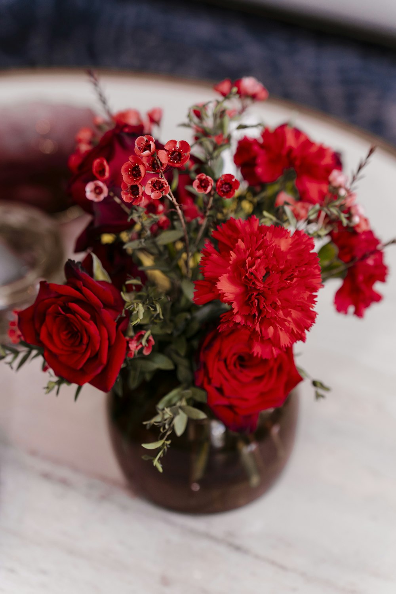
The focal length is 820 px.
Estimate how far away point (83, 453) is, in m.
0.653
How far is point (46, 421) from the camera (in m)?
0.674
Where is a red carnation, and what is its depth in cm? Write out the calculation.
Position in the image: (261, 281)
Edges: (225, 223), (298, 339)
Size in pixels = sqrt((298 - 225)^2 + (339 - 223)^2) = 137 px
Real size: about 6.7 cm
Depth = focal length * real size / size in pixels = 820 * 6.7 / 137 = 40.1 cm
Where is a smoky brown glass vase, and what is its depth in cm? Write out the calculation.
Position in the image: (200, 452)
Edges: (113, 442), (285, 463)
Size in pixels = sqrt((285 - 113)^2 + (463 - 442)^2) = 173 px
Real size: about 12.1 cm
Depth = focal length * real size / size in pixels = 820 * 12.1 / 173 = 57.4 cm
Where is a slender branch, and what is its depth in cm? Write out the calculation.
Position in the image: (179, 215)
Edges: (155, 153), (189, 275)
Size in pixels = sqrt((189 - 155)^2 + (275 - 153)^2) = 127 px
Real size: about 6.6 cm
Depth = focal length * real size / size in pixels = 820 * 6.6 / 127 = 42.6 cm
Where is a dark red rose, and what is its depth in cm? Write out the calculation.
Position in the image: (78, 328)
Edges: (52, 282), (108, 389)
Size in pixels = sqrt((108 - 52)^2 + (389 - 282)^2) = 121 px
Real size: about 6.3 cm
Depth = focal length * real size / size in pixels = 820 * 6.3 / 121 = 42.7 cm
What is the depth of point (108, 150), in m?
0.471
